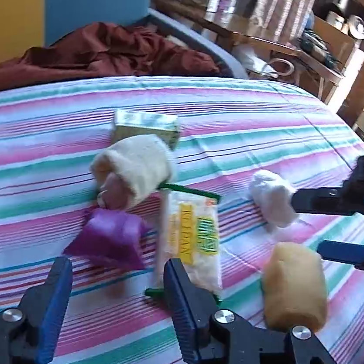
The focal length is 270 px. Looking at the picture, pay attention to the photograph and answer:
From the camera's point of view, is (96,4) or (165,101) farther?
(96,4)

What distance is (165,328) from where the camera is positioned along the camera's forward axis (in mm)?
170

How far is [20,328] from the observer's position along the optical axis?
60 mm

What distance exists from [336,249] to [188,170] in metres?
0.180

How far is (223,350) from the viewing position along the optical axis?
69 millimetres

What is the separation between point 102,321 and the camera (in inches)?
6.25

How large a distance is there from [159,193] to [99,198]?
0.205ft

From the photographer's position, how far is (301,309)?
175 millimetres

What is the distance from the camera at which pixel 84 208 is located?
216 millimetres

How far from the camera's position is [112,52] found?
1.703 feet

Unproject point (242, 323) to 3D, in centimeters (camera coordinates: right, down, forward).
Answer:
(2.2, 4.4, 7.6)

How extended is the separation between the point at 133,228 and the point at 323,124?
1.790 ft

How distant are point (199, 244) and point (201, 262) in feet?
0.051

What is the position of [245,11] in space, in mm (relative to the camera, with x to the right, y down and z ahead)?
(451, -1019, 1372)

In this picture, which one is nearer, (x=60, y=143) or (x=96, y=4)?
(x=60, y=143)

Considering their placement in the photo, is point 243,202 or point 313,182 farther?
point 313,182

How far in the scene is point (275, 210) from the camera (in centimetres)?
26.8
